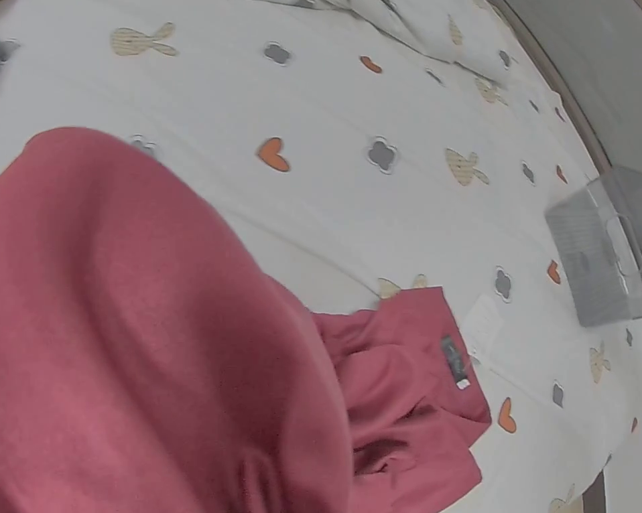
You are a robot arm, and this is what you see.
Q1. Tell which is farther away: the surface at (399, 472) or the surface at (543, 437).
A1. surface at (543, 437)

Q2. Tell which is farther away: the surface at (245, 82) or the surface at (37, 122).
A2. surface at (245, 82)

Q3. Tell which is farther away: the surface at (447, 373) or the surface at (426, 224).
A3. surface at (426, 224)

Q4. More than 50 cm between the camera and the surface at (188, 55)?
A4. no

